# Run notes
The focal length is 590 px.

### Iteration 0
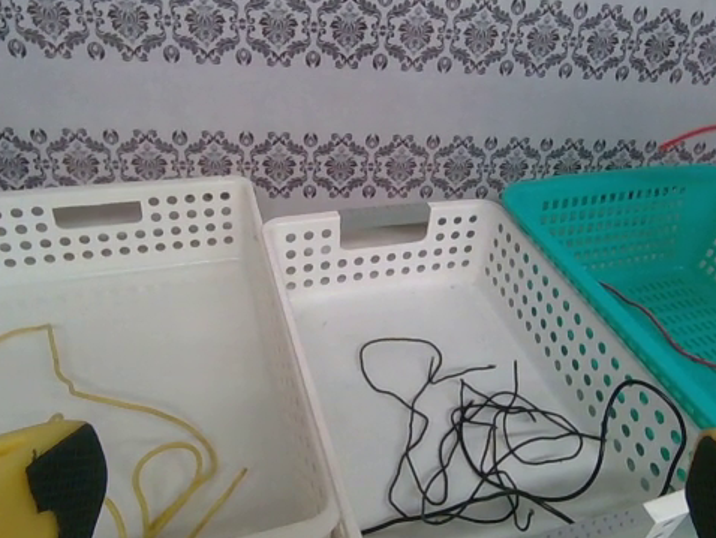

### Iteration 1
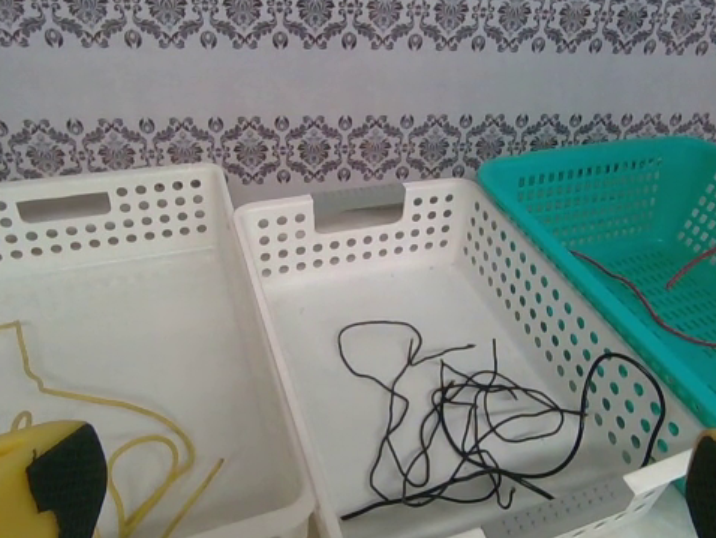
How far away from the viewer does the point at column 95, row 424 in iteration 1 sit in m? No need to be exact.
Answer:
0.39
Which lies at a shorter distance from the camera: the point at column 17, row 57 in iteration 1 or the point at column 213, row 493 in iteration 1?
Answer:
point at column 213, row 493 in iteration 1
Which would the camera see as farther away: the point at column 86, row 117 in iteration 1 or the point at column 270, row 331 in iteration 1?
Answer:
point at column 86, row 117 in iteration 1
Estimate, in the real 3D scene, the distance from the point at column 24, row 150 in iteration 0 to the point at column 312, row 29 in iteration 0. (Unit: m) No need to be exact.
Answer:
0.28
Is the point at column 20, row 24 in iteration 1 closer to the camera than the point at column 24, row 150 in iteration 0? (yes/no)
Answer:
yes
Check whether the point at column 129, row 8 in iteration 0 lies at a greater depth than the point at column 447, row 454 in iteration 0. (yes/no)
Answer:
yes
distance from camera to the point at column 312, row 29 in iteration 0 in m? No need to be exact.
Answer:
0.50
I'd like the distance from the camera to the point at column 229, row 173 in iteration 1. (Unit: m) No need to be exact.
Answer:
0.57
